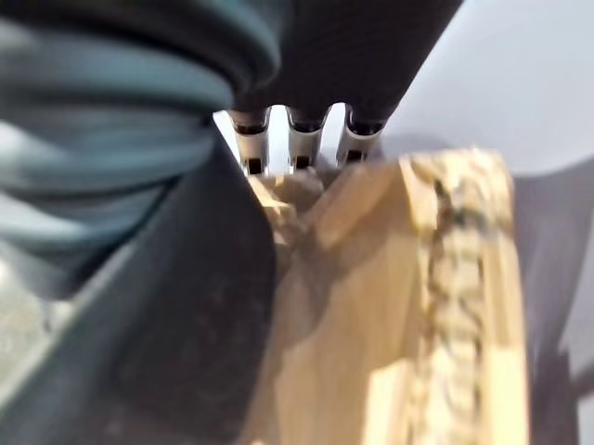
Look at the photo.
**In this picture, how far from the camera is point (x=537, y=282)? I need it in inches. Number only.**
5.3

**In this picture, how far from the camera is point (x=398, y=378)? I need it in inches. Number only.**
4.0

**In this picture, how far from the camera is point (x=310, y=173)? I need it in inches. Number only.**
5.4

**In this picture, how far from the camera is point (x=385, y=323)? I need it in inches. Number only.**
4.4

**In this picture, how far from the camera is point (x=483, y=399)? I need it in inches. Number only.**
3.4

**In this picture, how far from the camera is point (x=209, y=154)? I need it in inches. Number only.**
2.6

